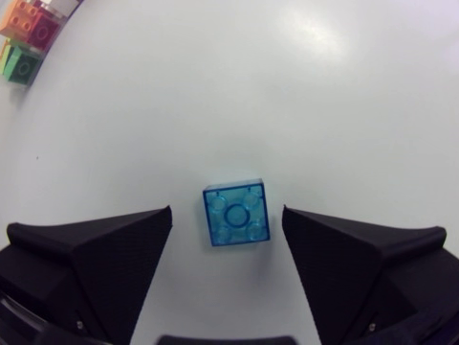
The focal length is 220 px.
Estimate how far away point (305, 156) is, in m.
0.121
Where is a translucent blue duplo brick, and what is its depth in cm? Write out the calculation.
Location: (233, 200)
Endpoints: (207, 217), (266, 209)
Size in the image = √((266 − 207)² + (217 − 209)²) = 60 px
Real size ≈ 3.1 cm
Depth = focal length × real size ÷ size in the image = 220 × 3.1 ÷ 60 = 11.4 cm
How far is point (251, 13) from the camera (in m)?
0.123
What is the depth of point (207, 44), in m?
0.126
